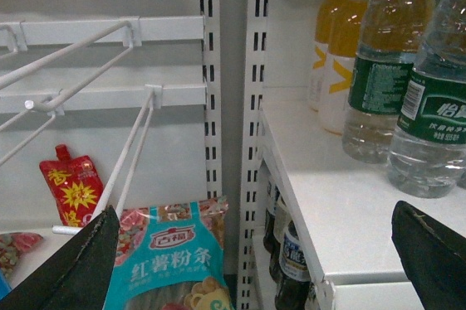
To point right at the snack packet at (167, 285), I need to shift 86 mm left and 327 mm down.
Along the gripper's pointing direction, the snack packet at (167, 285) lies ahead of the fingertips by 225 mm.
